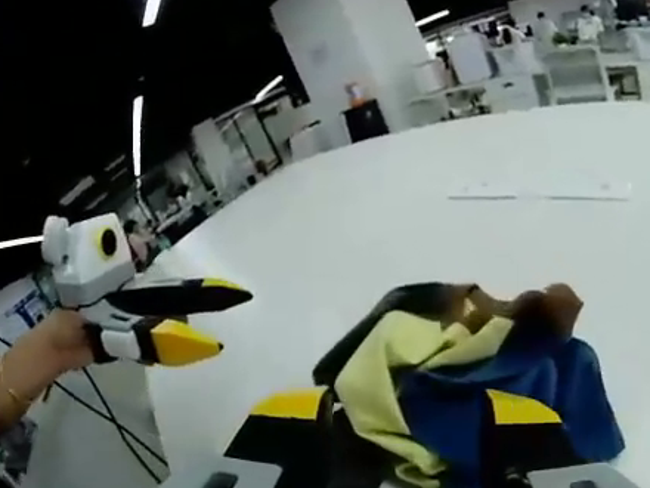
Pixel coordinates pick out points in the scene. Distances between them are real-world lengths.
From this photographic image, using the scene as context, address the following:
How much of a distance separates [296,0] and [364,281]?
11.046 ft

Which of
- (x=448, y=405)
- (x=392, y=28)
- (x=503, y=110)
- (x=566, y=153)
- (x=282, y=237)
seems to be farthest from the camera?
(x=392, y=28)

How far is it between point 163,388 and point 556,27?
6907 millimetres

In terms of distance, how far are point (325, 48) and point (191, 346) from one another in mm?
3212

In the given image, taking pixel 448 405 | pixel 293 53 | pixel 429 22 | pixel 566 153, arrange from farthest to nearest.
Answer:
pixel 429 22 → pixel 293 53 → pixel 566 153 → pixel 448 405

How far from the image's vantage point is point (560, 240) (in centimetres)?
27.4

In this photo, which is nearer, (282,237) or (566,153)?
(566,153)

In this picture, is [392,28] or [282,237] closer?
[282,237]

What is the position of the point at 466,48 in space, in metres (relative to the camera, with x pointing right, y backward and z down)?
(0.985, -1.882, -1.528)

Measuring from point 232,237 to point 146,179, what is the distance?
494.0 cm

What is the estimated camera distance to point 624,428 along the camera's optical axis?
0.329 feet

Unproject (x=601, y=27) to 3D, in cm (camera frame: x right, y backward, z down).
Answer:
(417.2, -263.2, -371.0)

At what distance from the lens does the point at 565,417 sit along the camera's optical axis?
112 millimetres

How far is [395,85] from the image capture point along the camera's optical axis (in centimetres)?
264.8

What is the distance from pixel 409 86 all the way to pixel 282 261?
2775 millimetres

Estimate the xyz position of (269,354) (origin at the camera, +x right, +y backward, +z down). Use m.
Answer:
(-0.075, -0.378, 0.137)

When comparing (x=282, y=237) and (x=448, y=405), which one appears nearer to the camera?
(x=448, y=405)

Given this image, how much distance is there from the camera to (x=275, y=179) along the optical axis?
5.548 ft

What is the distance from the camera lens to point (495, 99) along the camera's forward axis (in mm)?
1899

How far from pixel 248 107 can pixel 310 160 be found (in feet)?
15.178

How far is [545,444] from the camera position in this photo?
0.180 ft

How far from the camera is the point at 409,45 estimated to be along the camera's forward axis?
2.726 m

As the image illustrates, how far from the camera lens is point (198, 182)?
5.348m
